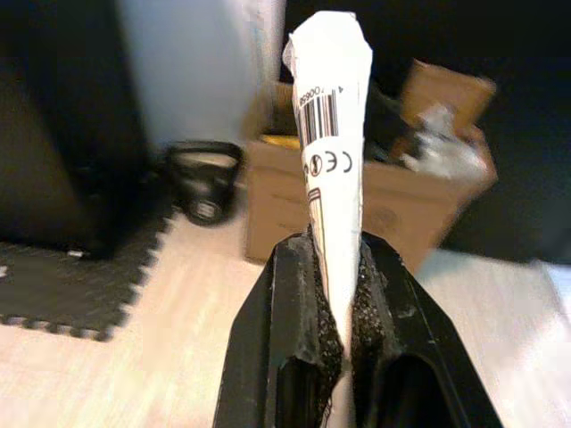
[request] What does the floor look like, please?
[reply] The floor is pale and light-coloured, with a dark mat covering part of it on the left.
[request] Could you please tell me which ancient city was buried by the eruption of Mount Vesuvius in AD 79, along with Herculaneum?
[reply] The city was Pompeii.
[request] depth from camera for the white barcoded wrapper near <332, 152>
Tell me briefly.
[reply] Roughly 8.0 cm.
[request] Give me the range from the camera to the point at <343, 149>. Tell me briefly.
[reply] Estimated at 8.1 cm.
[request] Could you estimate how far the point at <514, 325> is from the camera? Tell me briefly.
[reply] 89.2 cm or so.
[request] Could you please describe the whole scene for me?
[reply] A black gripper is holding a narrow, twisted white wrapper printed with a barcode and some symbols. Behind it, out of focus, an open cardboard box with things inside sits on a pale floor. A black kettlebell and a dark mat with a jagged edge are to the left.
[request] Compute the depth of the point at <489, 331> in camera coordinates. Answer in a sentence.
[reply] It's 87.2 cm away.
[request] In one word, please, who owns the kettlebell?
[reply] Unknown
